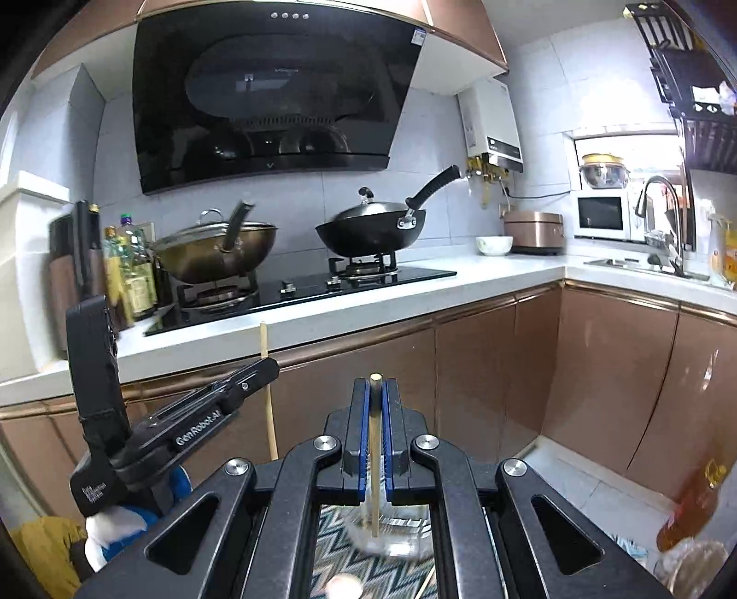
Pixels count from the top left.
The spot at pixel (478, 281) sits 60.2 cm from the camera.
